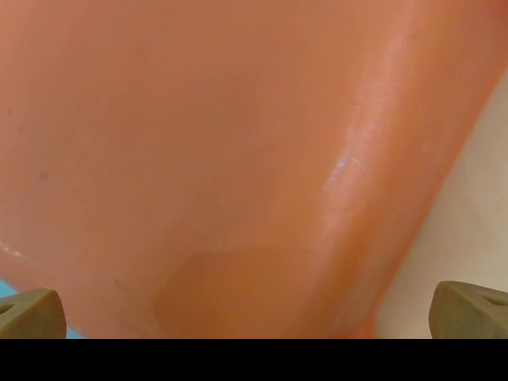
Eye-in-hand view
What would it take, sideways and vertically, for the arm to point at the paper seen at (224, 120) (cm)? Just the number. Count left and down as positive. (0.5, -3.8)
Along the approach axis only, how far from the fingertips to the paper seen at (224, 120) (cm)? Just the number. 2.1
